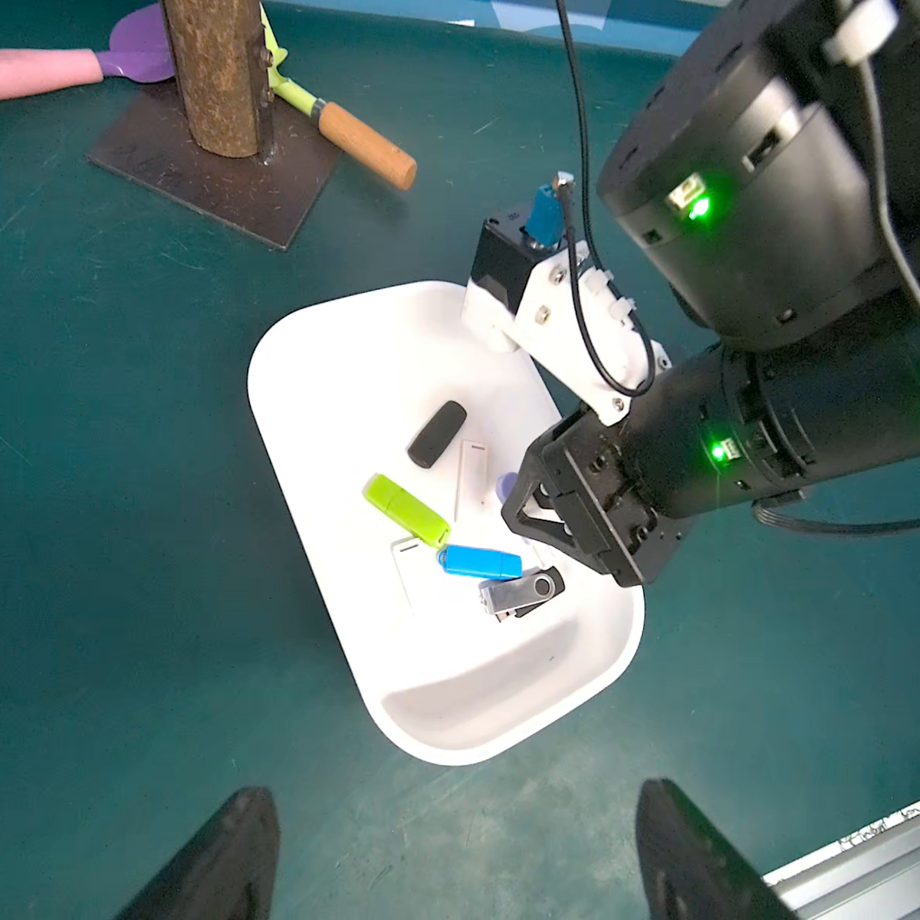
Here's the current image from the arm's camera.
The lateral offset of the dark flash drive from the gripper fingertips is 17 mm to the left.
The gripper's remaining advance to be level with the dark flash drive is 249 mm.
